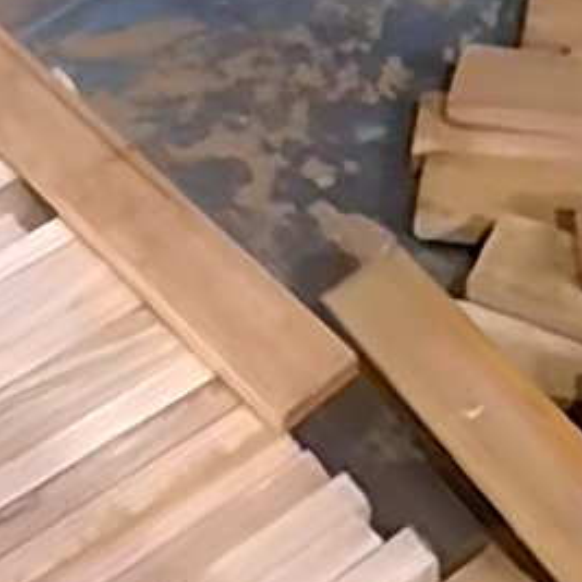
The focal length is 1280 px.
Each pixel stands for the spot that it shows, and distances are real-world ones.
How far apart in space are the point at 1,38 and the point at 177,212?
0.17 metres

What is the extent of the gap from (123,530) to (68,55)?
0.34 metres

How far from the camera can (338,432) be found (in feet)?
2.11

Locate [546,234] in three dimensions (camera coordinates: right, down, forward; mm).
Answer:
(131, -29, 661)

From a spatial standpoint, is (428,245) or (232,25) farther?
(232,25)

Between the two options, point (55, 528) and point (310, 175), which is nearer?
point (55, 528)

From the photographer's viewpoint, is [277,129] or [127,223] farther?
[277,129]

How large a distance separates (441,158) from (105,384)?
23.6cm

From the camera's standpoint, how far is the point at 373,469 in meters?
0.63

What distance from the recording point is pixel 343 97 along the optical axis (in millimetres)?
792

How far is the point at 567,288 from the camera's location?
642 mm

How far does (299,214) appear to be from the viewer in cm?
73.7

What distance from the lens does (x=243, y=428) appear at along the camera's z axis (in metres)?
0.60

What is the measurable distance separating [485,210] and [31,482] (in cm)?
28.5

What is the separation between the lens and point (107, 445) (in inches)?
23.54

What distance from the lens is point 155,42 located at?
816mm

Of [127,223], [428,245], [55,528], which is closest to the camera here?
[55,528]

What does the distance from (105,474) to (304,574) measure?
10.2cm

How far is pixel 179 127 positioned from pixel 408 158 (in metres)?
0.14

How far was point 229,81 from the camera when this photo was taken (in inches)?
31.44

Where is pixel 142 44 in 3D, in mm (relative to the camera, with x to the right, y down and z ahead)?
(-95, -158, 815)

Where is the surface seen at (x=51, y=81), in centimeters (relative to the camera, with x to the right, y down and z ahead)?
(-13.5, -11.7, 71.3)

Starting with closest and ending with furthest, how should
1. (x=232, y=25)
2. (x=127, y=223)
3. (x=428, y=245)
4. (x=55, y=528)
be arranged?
(x=55, y=528), (x=127, y=223), (x=428, y=245), (x=232, y=25)
